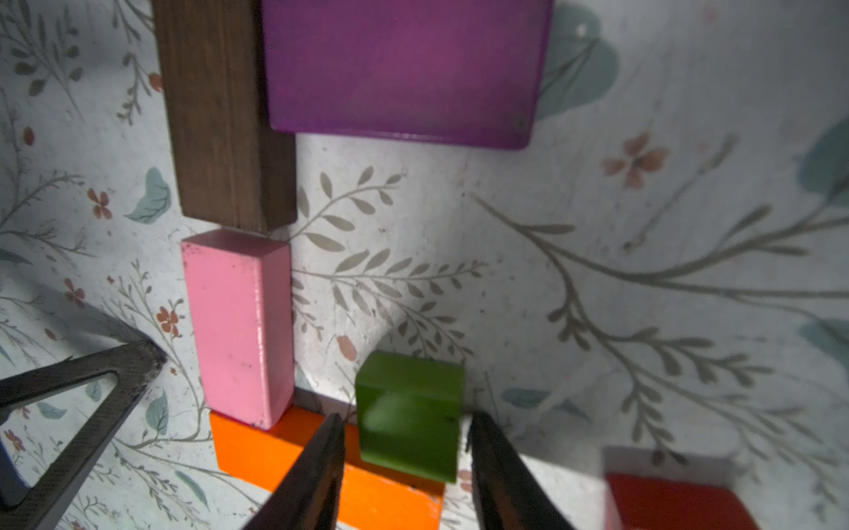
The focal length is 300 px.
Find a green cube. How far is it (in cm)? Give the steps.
Pixel: (408, 391)
Edge pixels: (357, 411), (459, 420)
Apparent span = sqrt((459 - 357)^2 + (420 - 411)^2) = 102 px
True span: about 2.9 cm
Distance from the camera = focal length * true span / apparent span = 300 * 2.9 / 102 = 8.5 cm
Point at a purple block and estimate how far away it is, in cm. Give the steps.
Pixel: (426, 70)
Edge pixels: (267, 74), (541, 74)
Apparent span = 541 - 267 = 274 px
True span: about 5.8 cm
Distance from the camera = focal length * true span / apparent span = 300 * 5.8 / 274 = 6.4 cm
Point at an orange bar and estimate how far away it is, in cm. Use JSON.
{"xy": [387, 499], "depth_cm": 9.7}
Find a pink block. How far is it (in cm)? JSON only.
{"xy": [237, 266], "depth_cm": 8.6}
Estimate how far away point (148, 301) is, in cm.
12.5
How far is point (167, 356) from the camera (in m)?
0.133
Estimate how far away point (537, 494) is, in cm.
6.3
